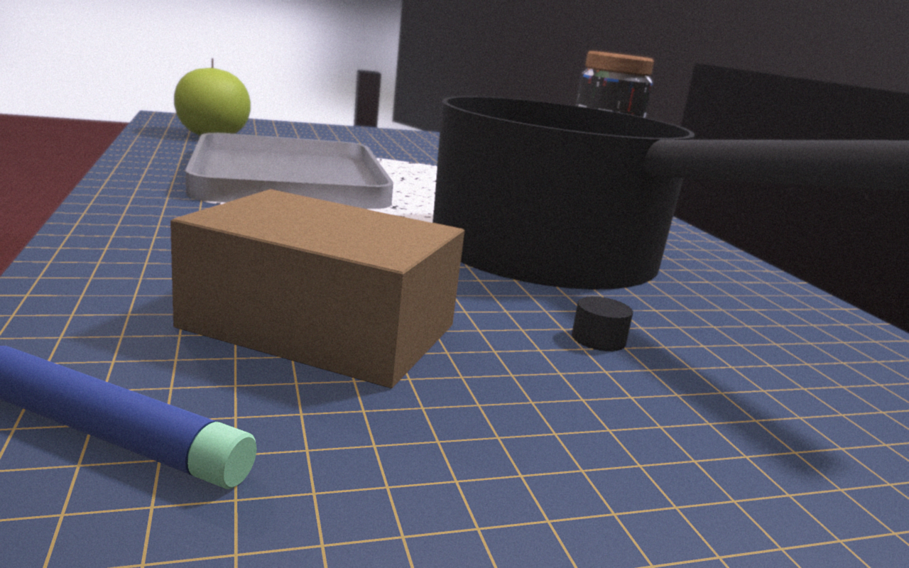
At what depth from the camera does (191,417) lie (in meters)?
0.222

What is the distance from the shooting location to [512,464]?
24.9 centimetres

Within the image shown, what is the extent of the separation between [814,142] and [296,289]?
25.1cm

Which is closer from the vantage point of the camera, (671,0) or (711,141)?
(711,141)

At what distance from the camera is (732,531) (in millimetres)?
228

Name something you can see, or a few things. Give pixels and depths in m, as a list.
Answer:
- pot (606, 184): 0.408 m
- tray (286, 166): 0.649 m

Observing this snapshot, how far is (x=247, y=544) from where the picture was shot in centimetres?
19.7

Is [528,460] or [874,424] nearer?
[528,460]

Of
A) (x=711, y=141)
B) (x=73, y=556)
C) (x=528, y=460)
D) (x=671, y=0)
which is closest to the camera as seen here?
(x=73, y=556)

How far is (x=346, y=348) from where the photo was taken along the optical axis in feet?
0.952

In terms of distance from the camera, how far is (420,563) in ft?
0.651

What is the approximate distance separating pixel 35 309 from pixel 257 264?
11.5cm

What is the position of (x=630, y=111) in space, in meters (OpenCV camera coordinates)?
(0.157, -0.153, 0.620)

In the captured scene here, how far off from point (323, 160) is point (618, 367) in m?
0.448

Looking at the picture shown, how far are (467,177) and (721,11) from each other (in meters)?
3.796

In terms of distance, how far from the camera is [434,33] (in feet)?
17.704

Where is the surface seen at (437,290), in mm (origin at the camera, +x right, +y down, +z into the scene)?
(-8, 3, 318)

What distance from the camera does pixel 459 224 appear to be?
0.448 meters
